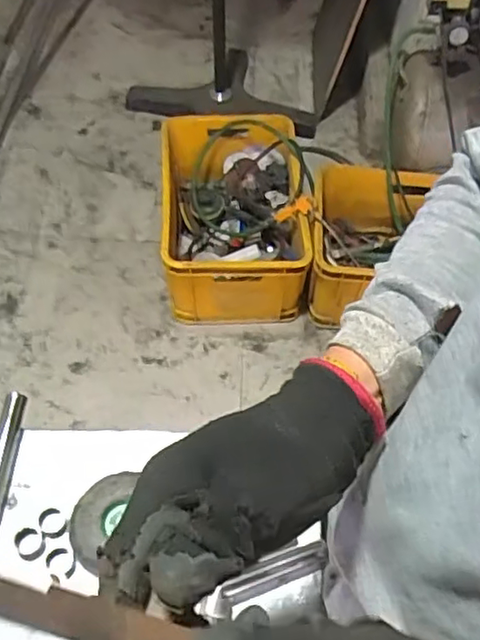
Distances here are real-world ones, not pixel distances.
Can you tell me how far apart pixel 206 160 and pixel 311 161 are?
0.426 meters

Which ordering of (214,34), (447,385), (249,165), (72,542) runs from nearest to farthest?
(447,385)
(72,542)
(249,165)
(214,34)

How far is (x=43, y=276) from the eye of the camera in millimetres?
1822

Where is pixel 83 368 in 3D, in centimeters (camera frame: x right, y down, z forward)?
(-40.5, 13.1, 162.9)

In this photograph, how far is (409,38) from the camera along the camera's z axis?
5.561 feet

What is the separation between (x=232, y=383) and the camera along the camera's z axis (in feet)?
5.427

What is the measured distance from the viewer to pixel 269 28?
2.493 meters

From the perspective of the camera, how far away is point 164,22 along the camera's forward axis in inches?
97.36

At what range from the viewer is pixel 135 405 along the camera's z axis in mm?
1635

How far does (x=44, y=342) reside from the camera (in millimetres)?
1663

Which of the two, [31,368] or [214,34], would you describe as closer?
[31,368]

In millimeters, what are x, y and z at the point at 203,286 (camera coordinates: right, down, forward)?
(-88, -82, 1559)

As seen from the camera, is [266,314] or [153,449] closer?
[153,449]

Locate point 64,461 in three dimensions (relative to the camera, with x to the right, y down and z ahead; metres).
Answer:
(-0.153, 0.125, 0.544)

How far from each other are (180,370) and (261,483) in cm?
137.9

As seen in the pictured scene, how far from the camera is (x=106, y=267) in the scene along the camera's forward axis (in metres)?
1.805

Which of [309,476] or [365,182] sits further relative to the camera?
[365,182]

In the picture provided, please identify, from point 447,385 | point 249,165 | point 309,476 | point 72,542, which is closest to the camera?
point 309,476

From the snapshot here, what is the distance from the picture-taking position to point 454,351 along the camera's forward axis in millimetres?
322

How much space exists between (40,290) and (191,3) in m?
1.450

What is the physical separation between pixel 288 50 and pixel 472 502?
2.502 metres

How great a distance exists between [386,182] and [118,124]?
0.952 m

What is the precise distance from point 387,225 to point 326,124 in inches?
21.73
